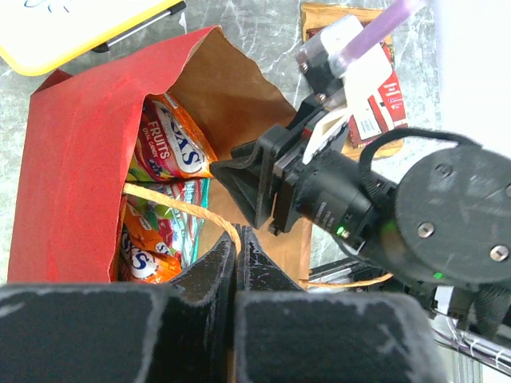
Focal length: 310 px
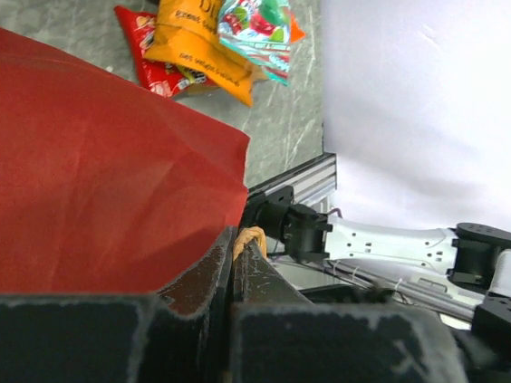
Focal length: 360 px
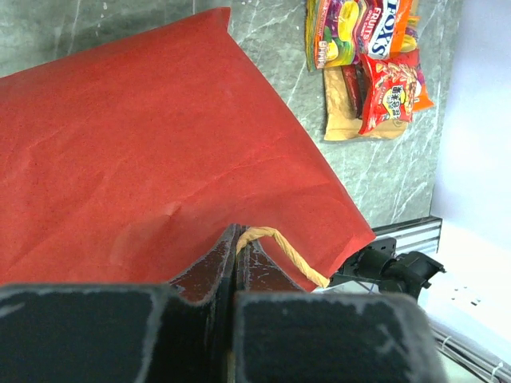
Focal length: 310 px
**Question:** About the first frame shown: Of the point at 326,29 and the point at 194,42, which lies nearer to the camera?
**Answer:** Going with the point at 326,29.

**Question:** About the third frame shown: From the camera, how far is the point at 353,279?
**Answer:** I'd estimate 61.2 cm.

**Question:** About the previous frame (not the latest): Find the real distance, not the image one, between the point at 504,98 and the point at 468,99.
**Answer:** That's roughly 5.6 cm.

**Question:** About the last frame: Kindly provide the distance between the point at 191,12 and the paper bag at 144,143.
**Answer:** roughly 26.3 cm

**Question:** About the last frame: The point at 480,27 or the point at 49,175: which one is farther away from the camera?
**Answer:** The point at 480,27 is further.

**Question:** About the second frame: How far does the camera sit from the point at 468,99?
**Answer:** 64.1 cm from the camera.

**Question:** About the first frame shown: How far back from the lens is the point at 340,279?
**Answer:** Close to 60.0 cm.

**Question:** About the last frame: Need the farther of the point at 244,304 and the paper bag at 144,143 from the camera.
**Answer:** The paper bag at 144,143, I'd say.

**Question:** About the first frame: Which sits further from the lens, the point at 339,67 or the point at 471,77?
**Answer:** The point at 471,77, by depth.

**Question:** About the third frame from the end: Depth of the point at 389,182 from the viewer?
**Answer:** 21.1 cm.

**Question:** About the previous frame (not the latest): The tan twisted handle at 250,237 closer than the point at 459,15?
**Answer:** Yes

